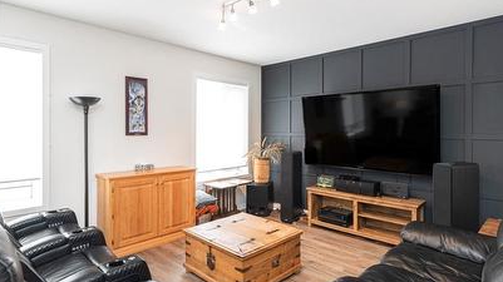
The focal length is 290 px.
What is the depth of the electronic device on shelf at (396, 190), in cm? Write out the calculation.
Endpoints: (380, 189), (409, 190)
Real size ≈ 36.3 cm
Size in the image = √((409 - 380)² + (190 - 189)²) = 29 px
Depth = focal length × real size / size in the image = 290 × 36.3 / 29 = 363.0 cm
